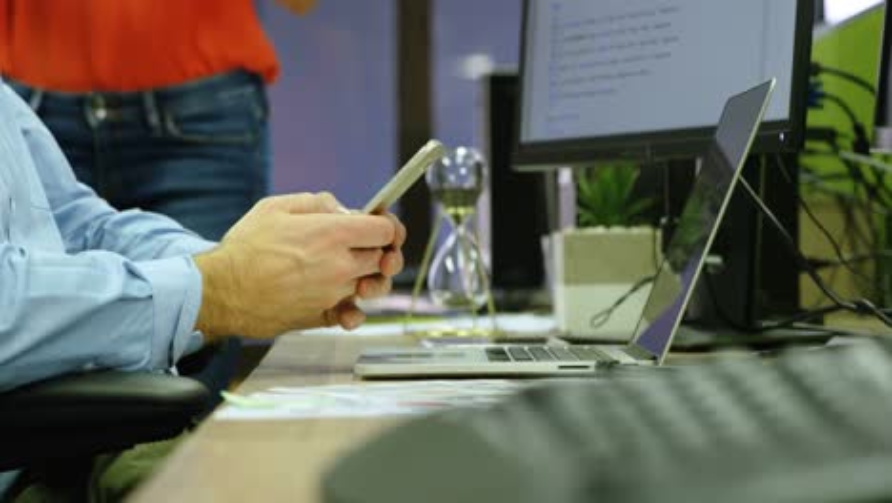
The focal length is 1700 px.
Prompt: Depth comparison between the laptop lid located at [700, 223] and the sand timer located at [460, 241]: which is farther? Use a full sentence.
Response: Seen from the camera, of the laptop lid located at [700, 223] and the sand timer located at [460, 241] the further one is the sand timer.

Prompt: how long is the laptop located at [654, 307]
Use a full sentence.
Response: The object referred to as the laptop located at [654, 307] is roughly 0.34 metres long.

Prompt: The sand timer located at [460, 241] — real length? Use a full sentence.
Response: The overall length of the sand timer located at [460, 241] works out to 0.18 metres.

